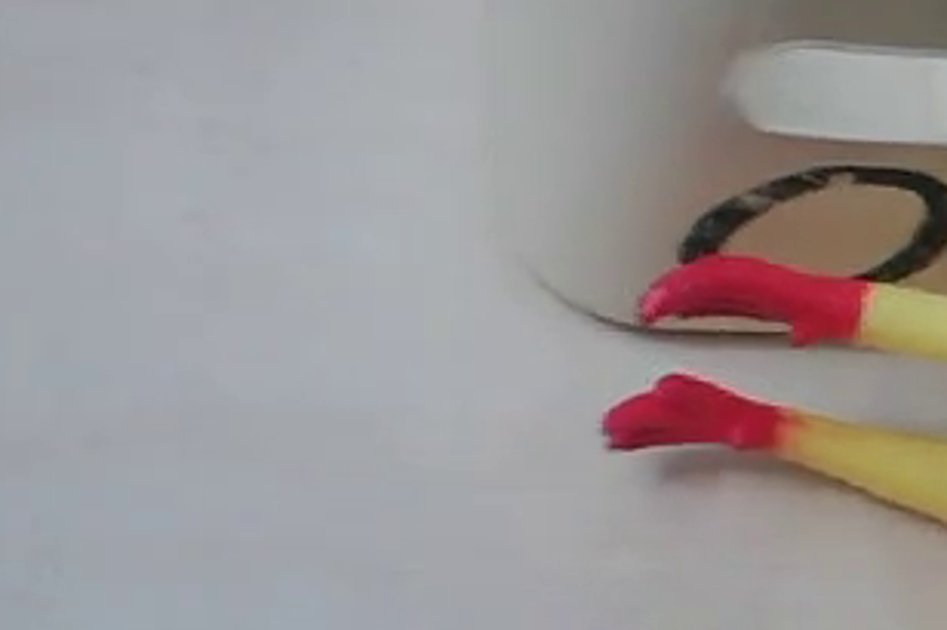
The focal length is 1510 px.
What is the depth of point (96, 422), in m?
0.357
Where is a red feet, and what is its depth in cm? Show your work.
Position in the image: (816, 305)
Edges: (655, 285), (863, 311)
Size in pixels = sqrt((863 - 655)**2 + (311 - 285)**2) = 210 px
Physical size ~ 4.4 cm
Depth = focal length * physical size / size in pixels = 1510 * 4.4 / 210 = 31.6 cm
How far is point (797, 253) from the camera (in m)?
0.362
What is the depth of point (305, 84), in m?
0.426
